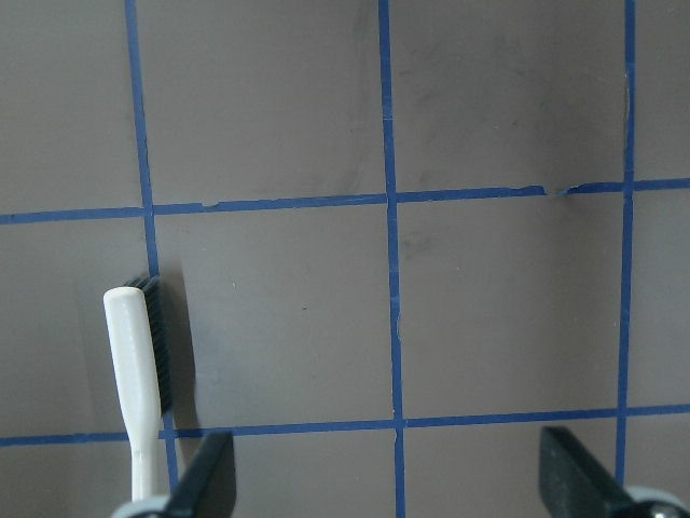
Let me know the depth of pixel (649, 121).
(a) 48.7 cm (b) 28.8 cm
a
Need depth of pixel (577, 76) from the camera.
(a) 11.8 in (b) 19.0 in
b
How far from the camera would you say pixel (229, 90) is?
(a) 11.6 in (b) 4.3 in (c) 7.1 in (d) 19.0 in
d
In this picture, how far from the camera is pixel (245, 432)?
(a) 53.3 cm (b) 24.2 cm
a
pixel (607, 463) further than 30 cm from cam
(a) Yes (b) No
a
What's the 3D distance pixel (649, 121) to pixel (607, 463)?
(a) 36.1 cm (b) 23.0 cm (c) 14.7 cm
a
